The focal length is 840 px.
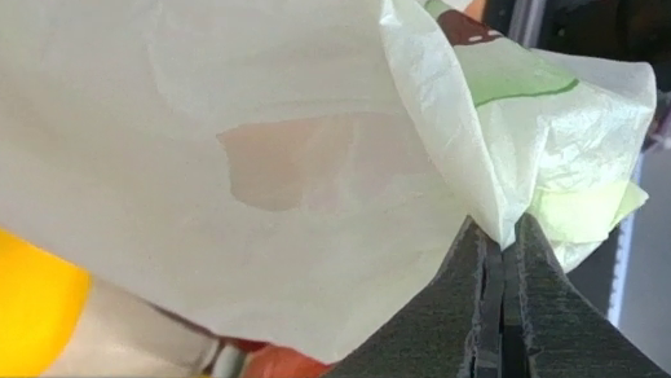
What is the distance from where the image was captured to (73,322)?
0.352 metres

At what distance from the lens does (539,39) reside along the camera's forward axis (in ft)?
1.858

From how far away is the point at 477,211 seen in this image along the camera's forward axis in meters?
0.133

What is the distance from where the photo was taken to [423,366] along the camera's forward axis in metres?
0.084

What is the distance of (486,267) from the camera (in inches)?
4.59

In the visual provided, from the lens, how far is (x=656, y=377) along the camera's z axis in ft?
0.258

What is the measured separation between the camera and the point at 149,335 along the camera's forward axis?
417 millimetres

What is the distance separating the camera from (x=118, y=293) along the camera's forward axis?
412 millimetres

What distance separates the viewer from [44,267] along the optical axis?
0.335 meters

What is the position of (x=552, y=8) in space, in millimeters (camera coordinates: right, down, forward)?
(152, -127, 571)
